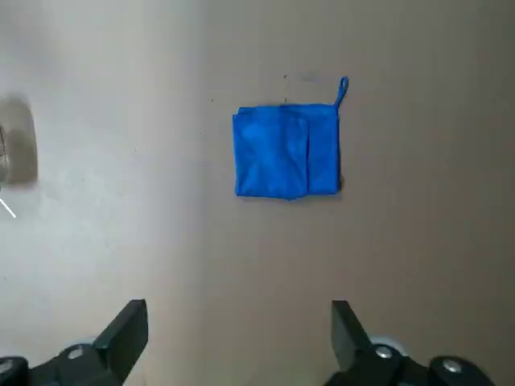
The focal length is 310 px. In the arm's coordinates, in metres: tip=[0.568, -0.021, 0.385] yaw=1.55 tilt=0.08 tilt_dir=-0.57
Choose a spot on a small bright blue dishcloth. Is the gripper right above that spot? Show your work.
Small bright blue dishcloth: at (286, 144)
Going straight down, the gripper lands at: (263, 187)
Gap right in the image: about 0.039 m
Gap up in the image: about 0.070 m
Image right, in the arm's axes = (cos(yaw), sin(yaw)) = (cos(1.55), sin(1.55)) = (0.021, 1.000)
Image up, in the arm's axes = (-sin(yaw), cos(yaw)) = (-1.000, 0.021)
Move = gap right * image right + gap up * image up = 0.039 * (0.021, 1.000) + 0.070 * (-1.000, 0.021) = (-0.069, 0.040) m
New position = tip + move = (0.568, -0.021) + (-0.069, 0.040) = (0.499, 0.019) m
Length of the move = sqrt((-0.069)^2 + 0.040^2) = 0.080 m
Lined up (within 0.02 m)? 0.080 >= 0.02, so no
